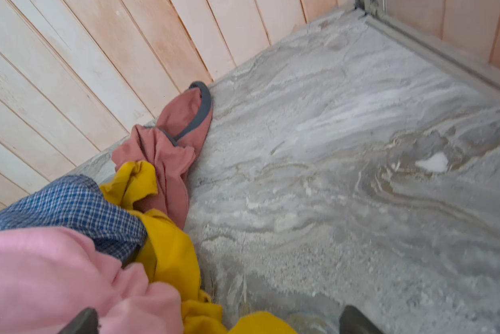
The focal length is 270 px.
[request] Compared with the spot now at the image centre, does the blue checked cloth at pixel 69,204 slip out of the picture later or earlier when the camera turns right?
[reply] Earlier.
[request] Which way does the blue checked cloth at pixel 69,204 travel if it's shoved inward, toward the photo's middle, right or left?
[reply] Right.
